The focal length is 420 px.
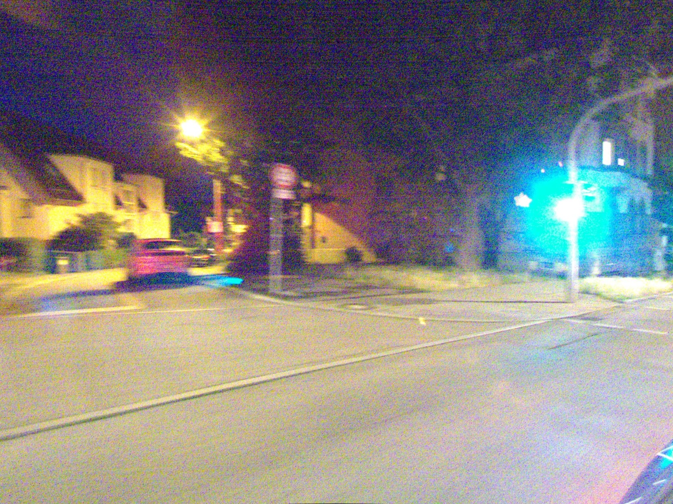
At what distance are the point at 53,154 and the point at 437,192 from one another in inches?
1144

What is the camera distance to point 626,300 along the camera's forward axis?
11.7m

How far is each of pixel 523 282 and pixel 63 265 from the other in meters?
26.1

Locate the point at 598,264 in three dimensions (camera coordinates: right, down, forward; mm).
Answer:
(12162, 544, 19434)

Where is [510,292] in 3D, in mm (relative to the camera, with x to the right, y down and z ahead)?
(5106, 1152, 12297)

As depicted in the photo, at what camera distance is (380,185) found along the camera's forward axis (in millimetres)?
27283

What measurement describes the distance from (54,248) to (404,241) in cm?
2305

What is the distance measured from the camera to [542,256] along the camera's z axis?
2064cm

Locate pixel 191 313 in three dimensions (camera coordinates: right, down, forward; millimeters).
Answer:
(-2742, 1127, 7902)

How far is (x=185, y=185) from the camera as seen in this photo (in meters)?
70.6

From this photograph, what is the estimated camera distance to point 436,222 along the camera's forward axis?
2575 centimetres

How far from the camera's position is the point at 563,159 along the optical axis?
19.7 metres

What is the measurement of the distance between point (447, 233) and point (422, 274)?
11.4 meters

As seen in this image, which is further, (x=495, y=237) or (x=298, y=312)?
(x=495, y=237)

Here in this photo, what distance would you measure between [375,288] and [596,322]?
5.34 meters

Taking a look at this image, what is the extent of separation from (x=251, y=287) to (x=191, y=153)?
1299cm

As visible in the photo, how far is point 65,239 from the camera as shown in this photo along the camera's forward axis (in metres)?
28.0

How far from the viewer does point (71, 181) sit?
32.2 metres

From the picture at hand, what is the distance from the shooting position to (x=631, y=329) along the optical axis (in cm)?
779

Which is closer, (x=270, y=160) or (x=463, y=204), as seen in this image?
(x=463, y=204)

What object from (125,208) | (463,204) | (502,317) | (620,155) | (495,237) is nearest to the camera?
(502,317)

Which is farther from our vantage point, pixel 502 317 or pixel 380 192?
pixel 380 192

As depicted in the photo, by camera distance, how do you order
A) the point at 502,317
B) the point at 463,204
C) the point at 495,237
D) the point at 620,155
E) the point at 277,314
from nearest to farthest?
1. the point at 277,314
2. the point at 502,317
3. the point at 463,204
4. the point at 620,155
5. the point at 495,237
